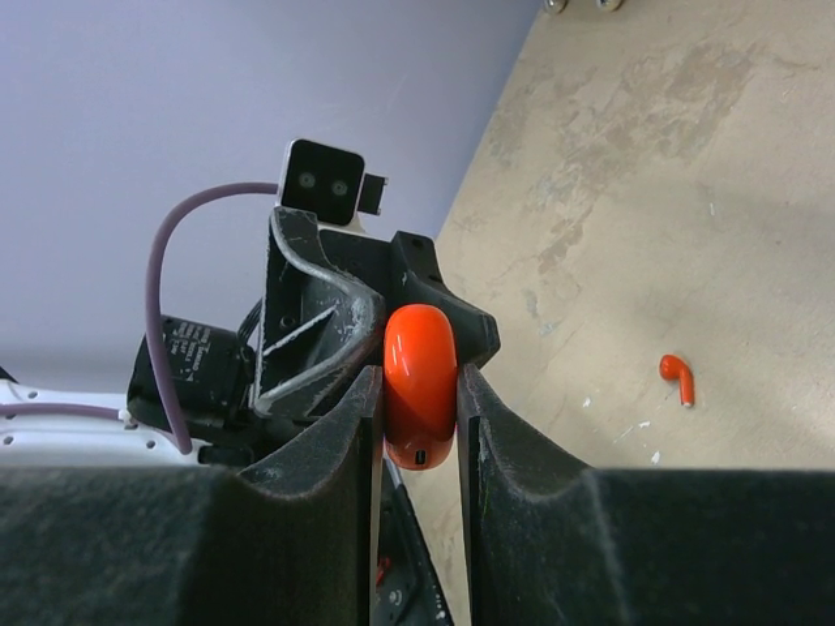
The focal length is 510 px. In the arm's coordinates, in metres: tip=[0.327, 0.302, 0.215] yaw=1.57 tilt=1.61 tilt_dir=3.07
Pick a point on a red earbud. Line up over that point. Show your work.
Red earbud: at (419, 346)
Where the gripper would land: (826, 508)
Error right in the picture: about 0.014 m (as if seen from straight overhead; perspective puts the point's pixel left of the landing spot)
Error up in the picture: about -0.002 m
Picture right, in the arm's axes = (cos(yaw), sin(yaw)) = (cos(1.57), sin(1.57)) = (0.001, 1.000)
Picture up, in the arm's axes = (-sin(yaw), cos(yaw)) = (-1.000, 0.001)
Move = error right * picture right + error up * picture up = 0.014 * (0.001, 1.000) + (-0.002) * (-1.000, 0.001) = (0.002, 0.014) m
New position = tip + move = (0.327, 0.302) + (0.002, 0.014) = (0.329, 0.316) m
Length of the move = sqrt(0.002^2 + 0.014^2) = 0.014 m
Lined up before moving (within 0.02 m)? 0.014 < 0.02, so yes
